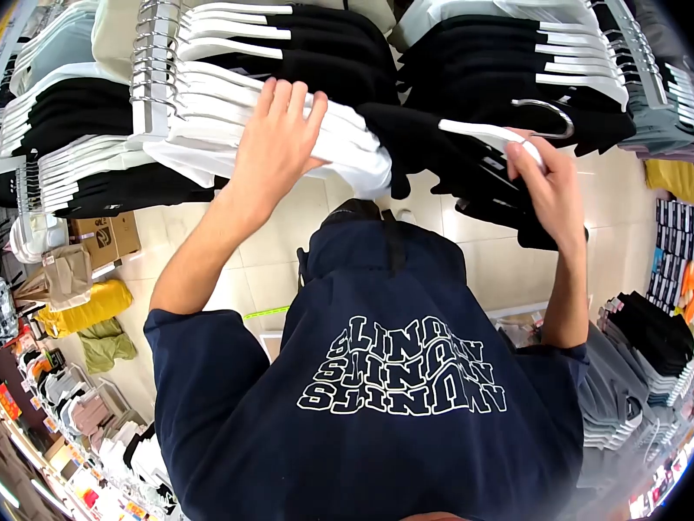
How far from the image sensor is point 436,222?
1365 mm

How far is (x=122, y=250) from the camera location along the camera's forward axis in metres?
1.51

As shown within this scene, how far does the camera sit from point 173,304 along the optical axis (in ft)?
0.87

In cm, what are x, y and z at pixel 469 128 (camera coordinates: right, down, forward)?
(12.9, -13.6, 23.2)

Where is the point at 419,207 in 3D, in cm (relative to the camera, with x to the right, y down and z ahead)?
(38.5, -28.0, 136.0)

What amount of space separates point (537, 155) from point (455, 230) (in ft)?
4.10

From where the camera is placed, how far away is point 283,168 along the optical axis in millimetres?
246

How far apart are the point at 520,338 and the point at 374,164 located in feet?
5.64

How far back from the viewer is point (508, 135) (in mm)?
198

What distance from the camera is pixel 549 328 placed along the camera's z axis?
30.5 cm

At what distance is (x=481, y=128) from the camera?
22.1cm

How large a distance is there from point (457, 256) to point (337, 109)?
0.39 m

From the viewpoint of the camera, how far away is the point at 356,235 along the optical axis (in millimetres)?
478

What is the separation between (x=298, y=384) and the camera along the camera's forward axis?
237 mm

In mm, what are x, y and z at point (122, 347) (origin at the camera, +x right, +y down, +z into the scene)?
(-2575, 1015, 2157)
